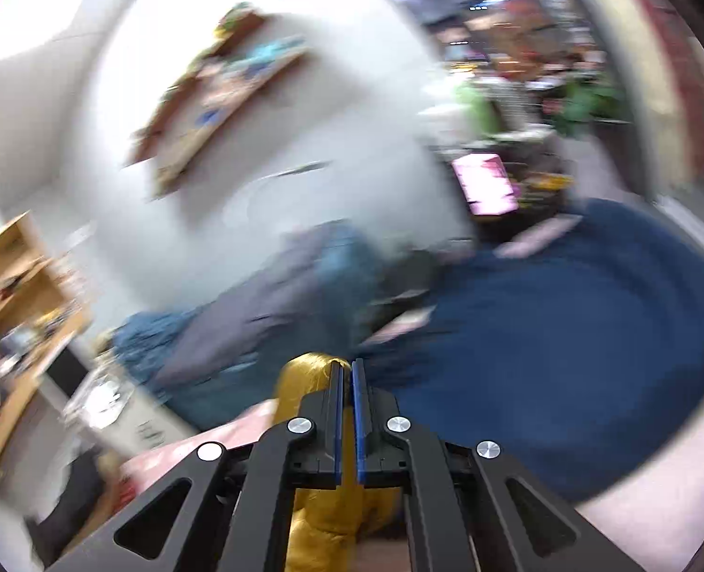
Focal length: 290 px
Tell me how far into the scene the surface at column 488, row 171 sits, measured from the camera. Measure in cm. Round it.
Approx. 70 centimeters
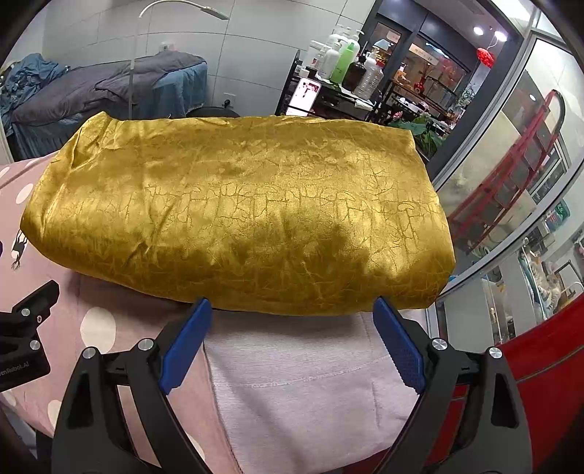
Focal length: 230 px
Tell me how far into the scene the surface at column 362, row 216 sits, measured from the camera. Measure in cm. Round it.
Approx. 18 centimeters
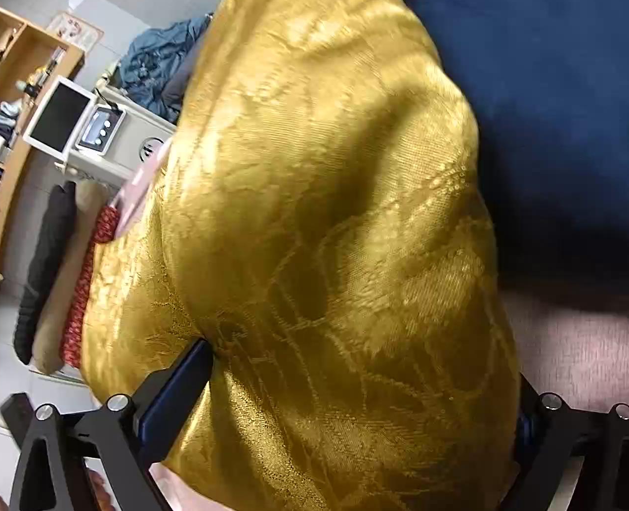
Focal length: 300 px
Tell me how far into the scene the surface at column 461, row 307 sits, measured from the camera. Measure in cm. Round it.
Approx. 6 centimeters
